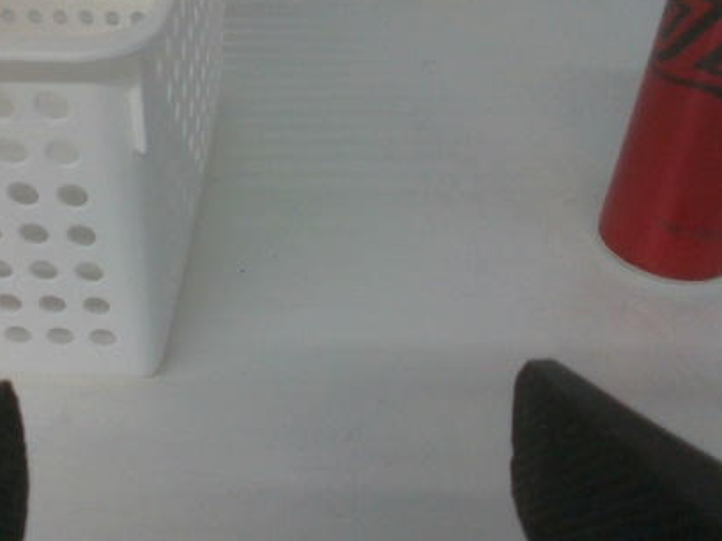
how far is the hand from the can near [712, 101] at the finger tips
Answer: 23.1cm.
